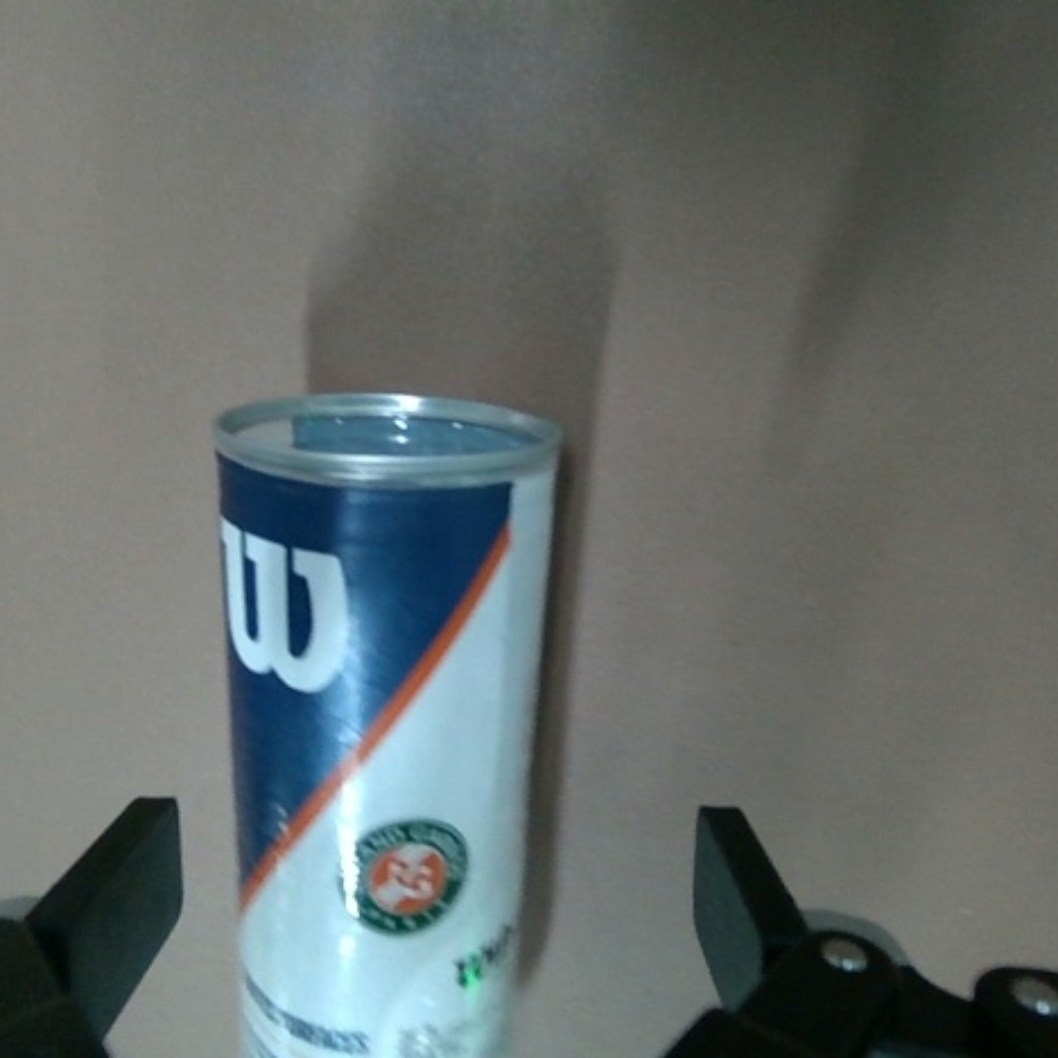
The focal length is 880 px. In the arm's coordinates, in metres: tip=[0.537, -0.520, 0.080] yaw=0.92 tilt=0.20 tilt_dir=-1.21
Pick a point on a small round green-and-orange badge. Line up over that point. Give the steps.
Small round green-and-orange badge: pixel (410, 878)
Spot straight below the gripper: (453, 799)
Error right in the picture ≈ -0.009 m
Error up in the picture ≈ -0.018 m
Picture right, in the arm's axes = (cos(yaw), sin(yaw)) = (cos(0.92), sin(0.92)) = (0.606, 0.796)
Picture up, in the arm's axes = (-sin(yaw), cos(yaw)) = (-0.796, 0.606)
Move = error right * picture right + error up * picture up = -0.009 * (0.606, 0.796) + (-0.018) * (-0.796, 0.606) = (0.009, -0.018) m
New position = tip + move = (0.537, -0.520) + (0.009, -0.018) = (0.546, -0.538) m
Length of the move = sqrt(0.009^2 + (-0.018)^2) = 0.02012 m
Lined up before the move (within 0.02 m)? 0.02012 >= 0.02, so no
